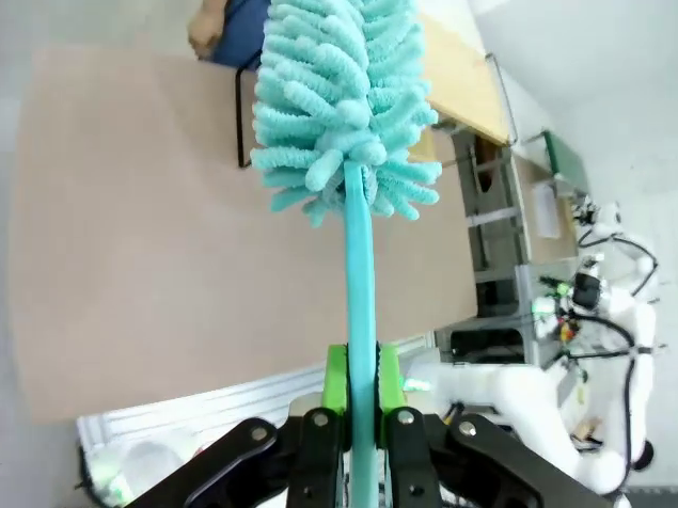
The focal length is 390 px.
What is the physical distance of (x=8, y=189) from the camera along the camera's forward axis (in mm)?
406

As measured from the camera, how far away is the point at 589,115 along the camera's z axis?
298.4 cm

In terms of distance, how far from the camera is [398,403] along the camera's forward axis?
0.355 feet

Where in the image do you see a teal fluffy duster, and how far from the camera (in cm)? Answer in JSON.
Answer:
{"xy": [340, 94], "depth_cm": 13.3}

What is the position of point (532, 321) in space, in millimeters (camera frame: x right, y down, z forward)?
(1083, 377, 1962)

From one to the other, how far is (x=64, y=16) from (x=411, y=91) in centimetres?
174.1

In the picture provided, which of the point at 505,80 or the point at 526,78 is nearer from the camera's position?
the point at 505,80

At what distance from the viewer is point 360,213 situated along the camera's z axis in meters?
0.134

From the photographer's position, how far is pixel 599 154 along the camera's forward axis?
2978mm

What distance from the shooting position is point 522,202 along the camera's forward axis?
6.307 feet

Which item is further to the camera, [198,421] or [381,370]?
[198,421]

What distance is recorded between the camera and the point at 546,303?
1.990 m

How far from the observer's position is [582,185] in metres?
2.356

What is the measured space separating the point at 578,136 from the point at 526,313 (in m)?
2.239

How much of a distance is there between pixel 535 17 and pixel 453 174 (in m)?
1.690

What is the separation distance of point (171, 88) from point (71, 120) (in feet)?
0.641

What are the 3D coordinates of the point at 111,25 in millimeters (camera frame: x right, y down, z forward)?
(-955, -967, 1221)

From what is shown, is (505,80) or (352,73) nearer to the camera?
(352,73)
